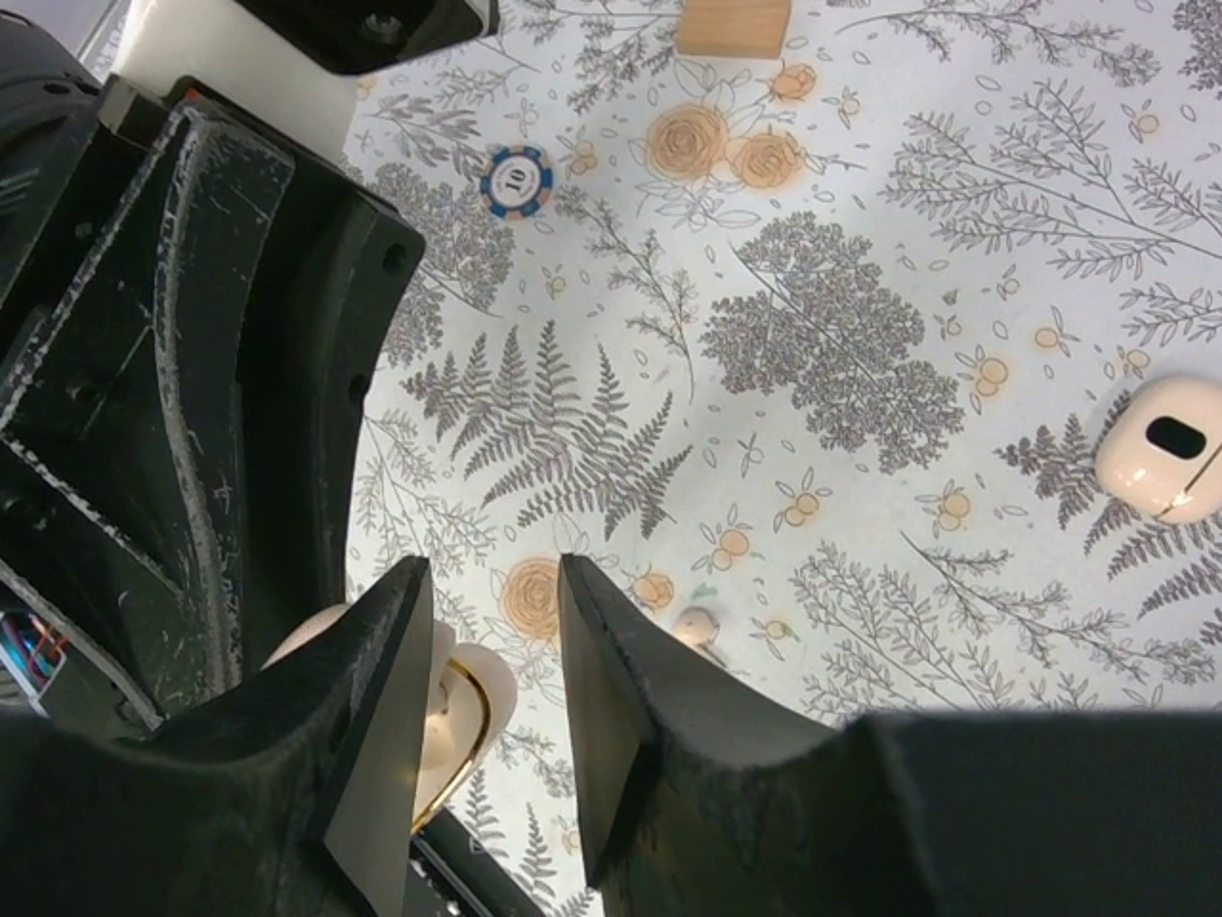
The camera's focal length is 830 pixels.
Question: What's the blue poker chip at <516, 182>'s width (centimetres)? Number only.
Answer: 4.0

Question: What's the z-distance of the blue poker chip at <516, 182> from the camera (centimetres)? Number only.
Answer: 43.8

